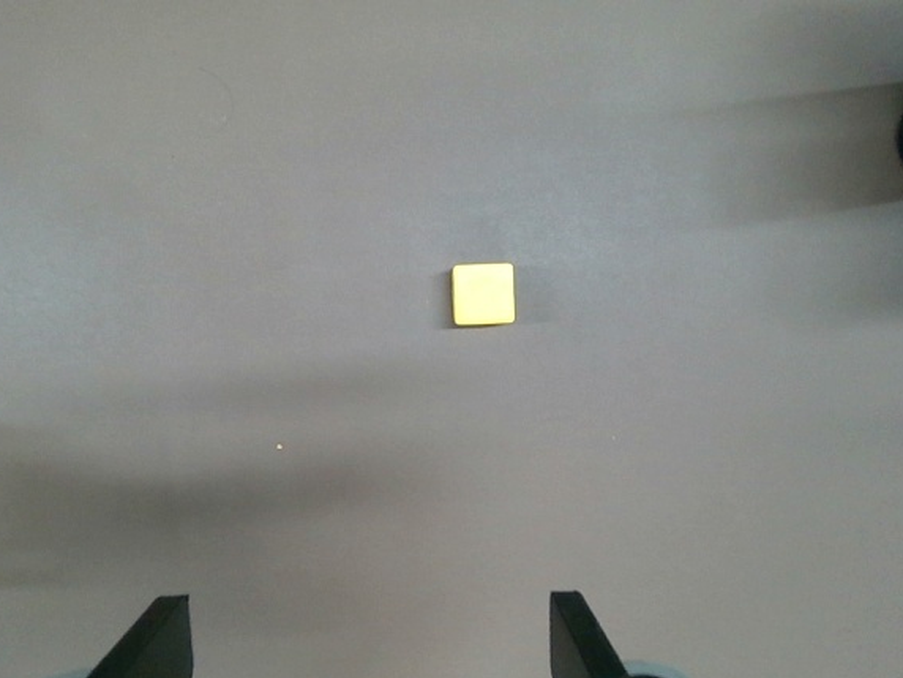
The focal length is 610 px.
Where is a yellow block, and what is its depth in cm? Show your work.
Location: (482, 285)
Edges: (452, 295), (513, 293)
Span in the image = √((513 − 452)² + (295 − 293)²) = 61 px
Physical span ≈ 5.0 cm
Distance from the camera = focal length × physical span / span in the image = 610 × 5.0 / 61 = 50.0 cm
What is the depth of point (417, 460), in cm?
57.6
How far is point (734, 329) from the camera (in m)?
0.546
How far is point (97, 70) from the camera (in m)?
0.540
